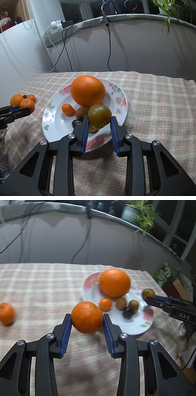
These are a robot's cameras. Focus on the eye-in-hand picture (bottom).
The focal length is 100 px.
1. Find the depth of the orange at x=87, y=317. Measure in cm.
10.3
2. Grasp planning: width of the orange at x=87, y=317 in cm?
3.6
